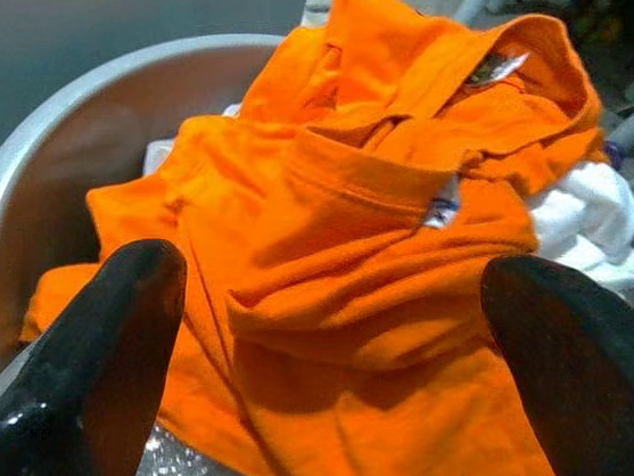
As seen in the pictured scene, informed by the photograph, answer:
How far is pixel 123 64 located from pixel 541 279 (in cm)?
25.1

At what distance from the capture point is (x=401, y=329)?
16.6cm

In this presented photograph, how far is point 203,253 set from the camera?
19.2 cm

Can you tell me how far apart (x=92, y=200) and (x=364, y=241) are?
5.30 inches

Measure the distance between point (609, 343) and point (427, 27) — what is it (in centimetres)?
27.1

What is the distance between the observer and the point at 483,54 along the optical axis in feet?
0.892

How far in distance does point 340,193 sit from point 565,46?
0.195 m

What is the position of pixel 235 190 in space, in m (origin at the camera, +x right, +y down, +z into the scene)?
(-0.038, -0.022, 0.213)

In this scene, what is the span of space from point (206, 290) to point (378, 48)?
0.606ft

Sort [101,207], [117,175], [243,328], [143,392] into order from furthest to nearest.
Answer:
[117,175], [101,207], [243,328], [143,392]

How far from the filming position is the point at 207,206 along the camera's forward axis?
8.16 inches

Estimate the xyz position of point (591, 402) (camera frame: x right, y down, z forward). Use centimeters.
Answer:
(4.1, 2.5, 6.9)

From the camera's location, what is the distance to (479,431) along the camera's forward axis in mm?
179

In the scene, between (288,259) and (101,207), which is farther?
(101,207)

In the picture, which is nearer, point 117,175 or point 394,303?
point 394,303

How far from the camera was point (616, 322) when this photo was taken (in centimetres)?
7.0

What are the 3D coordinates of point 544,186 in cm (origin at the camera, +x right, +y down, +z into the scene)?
(12.0, -2.7, 24.4)

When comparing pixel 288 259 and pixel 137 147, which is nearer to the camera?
pixel 288 259

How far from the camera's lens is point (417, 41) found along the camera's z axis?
28.9 cm

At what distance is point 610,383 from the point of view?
0.065m

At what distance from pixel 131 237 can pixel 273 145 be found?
0.283 feet

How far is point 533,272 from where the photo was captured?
87mm

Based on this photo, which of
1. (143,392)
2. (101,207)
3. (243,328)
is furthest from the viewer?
(101,207)
